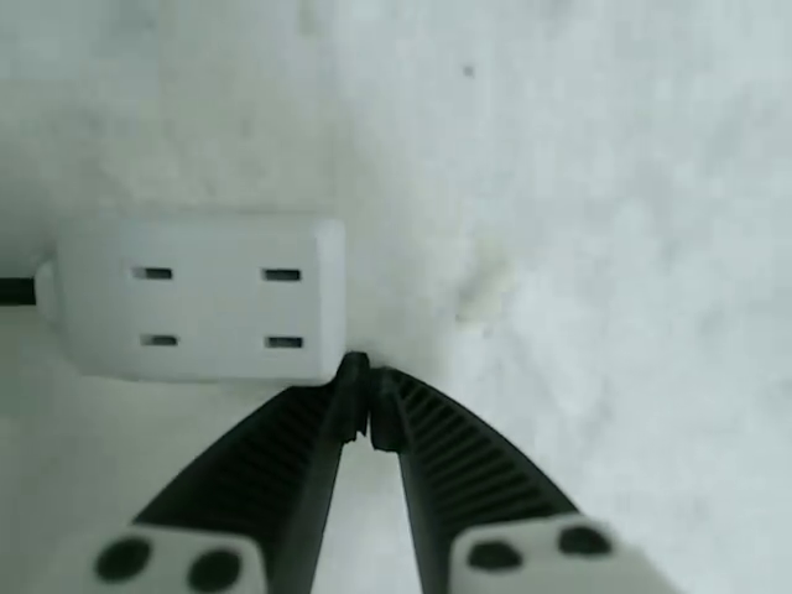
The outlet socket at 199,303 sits 12.0 cm from the camera.
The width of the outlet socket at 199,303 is 3.7 cm.
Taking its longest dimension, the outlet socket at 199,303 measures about 6.8 cm.
